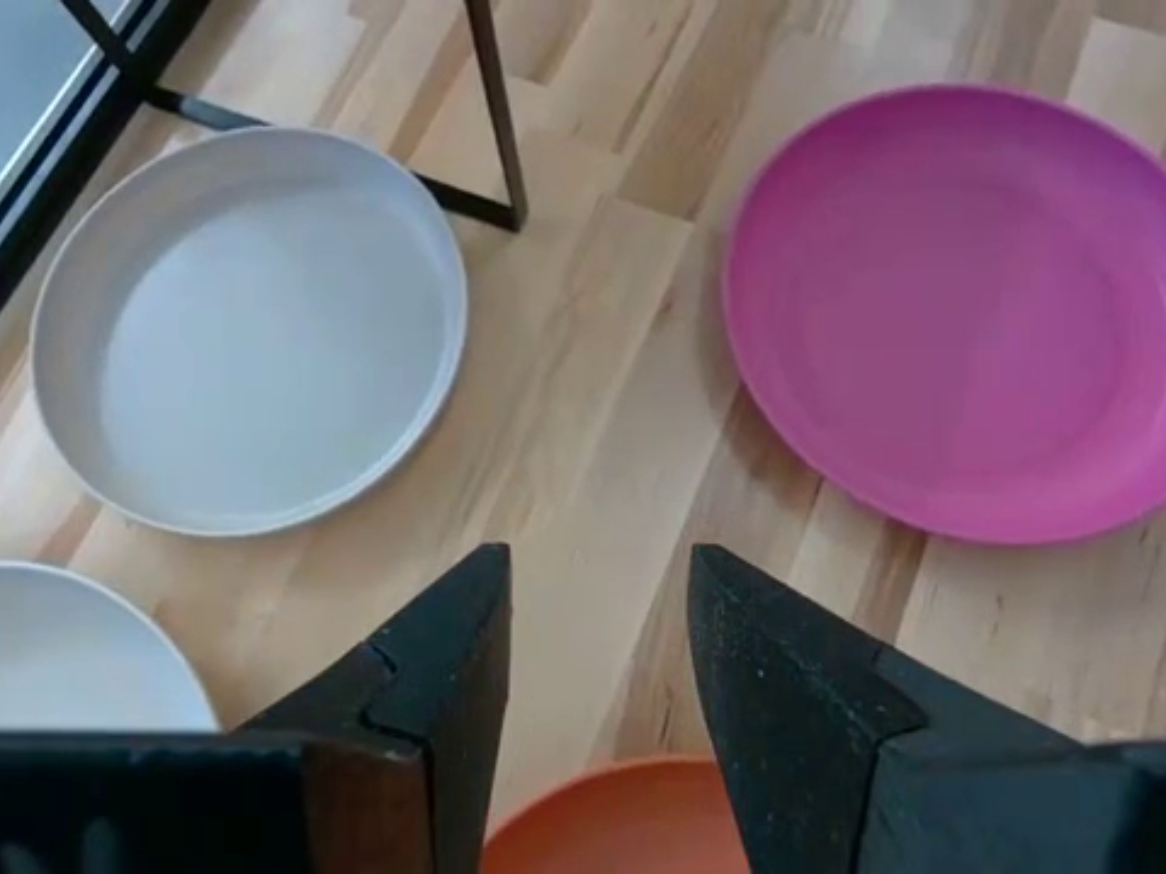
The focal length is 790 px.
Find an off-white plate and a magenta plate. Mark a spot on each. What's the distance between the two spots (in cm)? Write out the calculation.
Off-white plate: pixel (251, 316), depth: about 34.9 cm
Magenta plate: pixel (985, 294), depth: about 32.8 cm
Difference in the image plane: about 31.5 cm
Depth difference = 34.9 - 32.8 = 2.1 cm
Distance = sqrt(difference in the image plane^2 + depth difference^2) = sqrt(31.5^2 + 2.1^2) = 31.6 cm
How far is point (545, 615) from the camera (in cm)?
30.4
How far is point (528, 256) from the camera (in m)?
0.350
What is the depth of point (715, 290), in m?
0.340
